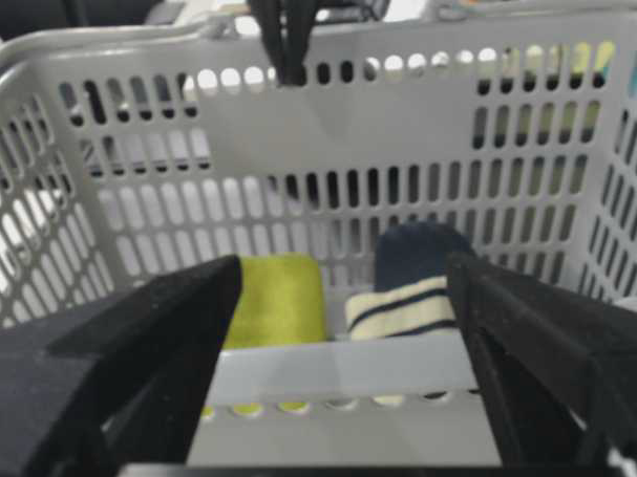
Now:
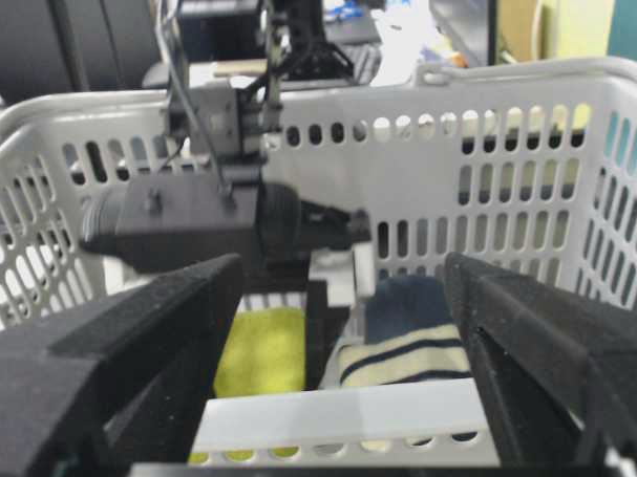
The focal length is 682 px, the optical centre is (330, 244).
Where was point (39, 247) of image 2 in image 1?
[37, 192]
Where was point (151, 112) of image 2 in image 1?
[153, 49]
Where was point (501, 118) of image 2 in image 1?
[519, 57]
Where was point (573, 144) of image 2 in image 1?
[595, 85]
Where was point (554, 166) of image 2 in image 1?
[574, 108]
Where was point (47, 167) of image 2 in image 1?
[45, 108]
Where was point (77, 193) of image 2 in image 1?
[76, 135]
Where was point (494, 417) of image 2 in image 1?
on the gripper
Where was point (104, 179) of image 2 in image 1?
[103, 120]
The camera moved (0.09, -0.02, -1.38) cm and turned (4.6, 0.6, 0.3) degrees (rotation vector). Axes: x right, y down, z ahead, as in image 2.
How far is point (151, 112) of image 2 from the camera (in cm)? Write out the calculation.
Same point in image 1: (153, 49)
Lens distortion: small
Without the rotation = (153, 49) rotated by (-4.6, -0.6, -0.3) degrees = (148, 107)
Parallax in y = 107 - 112 = -5 px, too small to triangulate
Depth by eye ≈ 42.4 cm
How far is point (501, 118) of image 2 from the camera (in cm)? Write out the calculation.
Same point in image 1: (519, 57)
Lens distortion: small
Without the rotation = (519, 57) rotated by (-4.6, -0.6, -0.3) degrees = (507, 114)
Parallax in x = 507 - 501 = 6 px, too small to triangulate
Depth by eye ≈ 43.3 cm
